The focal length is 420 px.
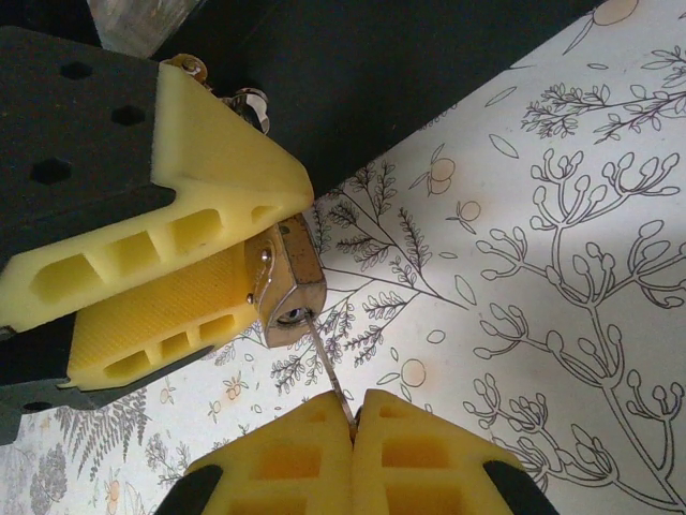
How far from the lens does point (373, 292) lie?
15.3cm

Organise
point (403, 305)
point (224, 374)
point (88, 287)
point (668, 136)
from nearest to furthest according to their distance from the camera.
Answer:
point (88, 287), point (668, 136), point (403, 305), point (224, 374)

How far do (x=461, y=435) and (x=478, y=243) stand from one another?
0.071 m

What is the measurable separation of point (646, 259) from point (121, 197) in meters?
0.114

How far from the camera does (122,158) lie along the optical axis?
69 mm

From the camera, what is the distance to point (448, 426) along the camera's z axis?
0.075 meters

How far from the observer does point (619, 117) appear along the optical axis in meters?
0.113

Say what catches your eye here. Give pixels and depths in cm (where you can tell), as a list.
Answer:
- padlock [287,289]: 9.2 cm
- key [330,370]

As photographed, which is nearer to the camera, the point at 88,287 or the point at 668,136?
the point at 88,287

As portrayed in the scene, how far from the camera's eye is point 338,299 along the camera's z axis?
0.163m

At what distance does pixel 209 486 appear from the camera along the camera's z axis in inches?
2.35

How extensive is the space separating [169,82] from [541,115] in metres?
0.106

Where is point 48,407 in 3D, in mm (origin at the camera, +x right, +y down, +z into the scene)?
(-73, 37, 101)

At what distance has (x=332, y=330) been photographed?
0.528 feet

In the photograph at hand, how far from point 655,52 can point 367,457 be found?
126mm

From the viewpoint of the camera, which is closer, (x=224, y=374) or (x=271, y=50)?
(x=271, y=50)

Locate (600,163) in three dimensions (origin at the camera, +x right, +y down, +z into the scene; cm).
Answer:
(6.9, -2.5, 11.3)

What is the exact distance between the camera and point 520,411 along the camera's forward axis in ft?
0.361
